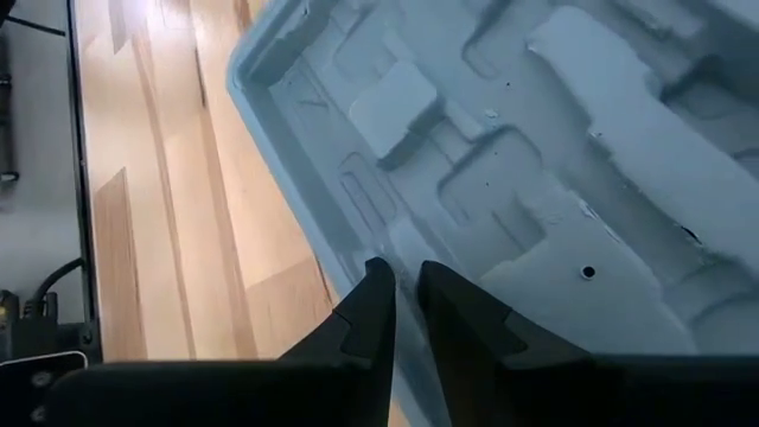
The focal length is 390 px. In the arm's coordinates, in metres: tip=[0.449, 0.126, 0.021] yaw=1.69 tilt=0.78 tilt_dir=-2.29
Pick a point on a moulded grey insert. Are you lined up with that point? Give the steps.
Moulded grey insert: at (510, 140)
Going straight down, the gripper lands at: (445, 281)
Offset right in the image ≈ 0.028 m
Offset up in the image ≈ 0.038 m
Image right, in the arm's axes = (cos(yaw), sin(yaw)) = (cos(1.69), sin(1.69)) = (-0.119, 0.993)
Image up, in the arm's axes = (-sin(yaw), cos(yaw)) = (-0.993, -0.119)
Move = offset right × image right + offset up × image up = 0.028 × (-0.119, 0.993) + 0.038 × (-0.993, -0.119) = (-0.041, 0.023) m
New position = tip + move = (0.449, 0.126) + (-0.041, 0.023) = (0.408, 0.149) m
Distance to move = √((-0.041)² + 0.023²) = 0.047 m
Lined up (within 0.02 m)? 0.047 ≥ 0.02, so no
